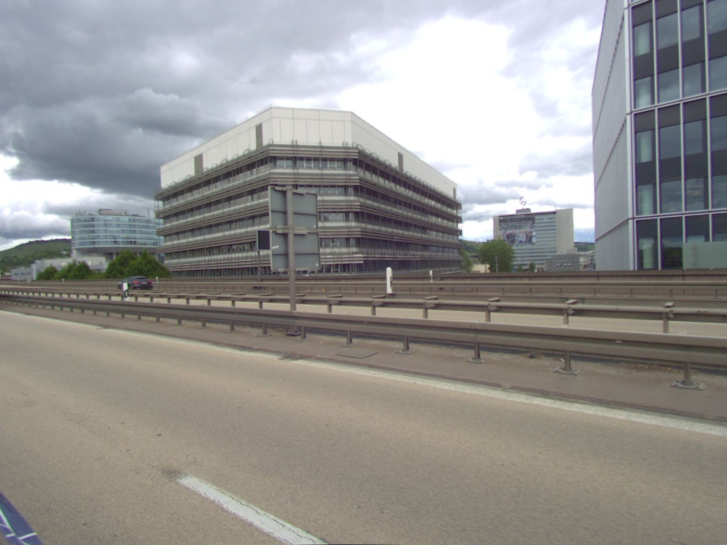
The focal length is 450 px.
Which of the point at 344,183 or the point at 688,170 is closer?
the point at 688,170

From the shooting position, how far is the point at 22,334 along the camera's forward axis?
1245 centimetres

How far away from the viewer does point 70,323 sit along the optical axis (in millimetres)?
15856

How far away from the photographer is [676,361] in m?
6.00

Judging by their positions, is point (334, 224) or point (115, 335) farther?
point (334, 224)

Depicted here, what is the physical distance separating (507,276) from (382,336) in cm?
1532

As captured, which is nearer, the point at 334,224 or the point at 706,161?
the point at 706,161

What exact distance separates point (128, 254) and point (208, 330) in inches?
2859

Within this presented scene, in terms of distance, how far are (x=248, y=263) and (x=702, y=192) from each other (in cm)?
6329

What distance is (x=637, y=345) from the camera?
5.47m

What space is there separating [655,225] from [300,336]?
121ft

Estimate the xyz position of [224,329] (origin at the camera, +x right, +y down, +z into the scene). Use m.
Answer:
(-3.60, 1.43, 11.62)

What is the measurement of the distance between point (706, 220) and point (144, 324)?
38723 mm

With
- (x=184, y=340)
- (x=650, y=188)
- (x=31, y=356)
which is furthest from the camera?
(x=650, y=188)

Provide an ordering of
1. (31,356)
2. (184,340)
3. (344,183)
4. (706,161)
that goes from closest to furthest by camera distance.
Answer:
1. (31,356)
2. (184,340)
3. (706,161)
4. (344,183)

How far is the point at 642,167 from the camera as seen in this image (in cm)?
3732

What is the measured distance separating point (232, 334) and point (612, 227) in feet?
172

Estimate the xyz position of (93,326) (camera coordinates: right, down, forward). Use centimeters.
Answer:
(-880, 170, 1452)

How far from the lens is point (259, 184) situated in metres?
75.4

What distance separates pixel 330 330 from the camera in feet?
32.6

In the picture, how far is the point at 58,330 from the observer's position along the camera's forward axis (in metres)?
13.4

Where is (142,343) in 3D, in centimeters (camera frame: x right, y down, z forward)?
(-516, 160, 1042)

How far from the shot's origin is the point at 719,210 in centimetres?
3389
